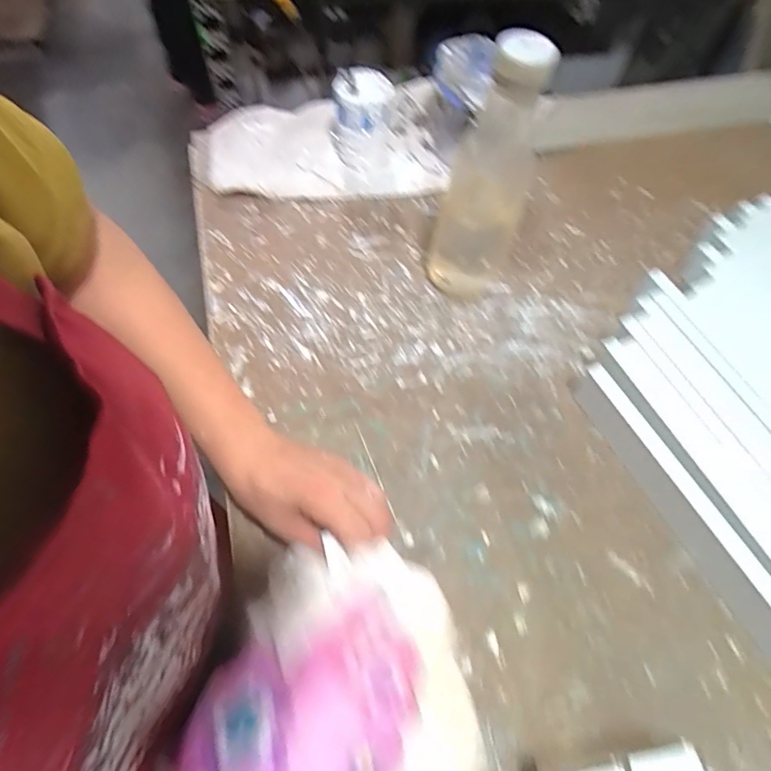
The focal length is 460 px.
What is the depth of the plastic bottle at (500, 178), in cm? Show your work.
Edge pixels: (540, 33), (452, 295)
Real size ≈ 24.8 cm
Size in the image = √((540 - 452)² + (295 - 33)²) = 276 px
Depth = focal length × real size / size in the image = 460 × 24.8 / 276 = 41.3 cm
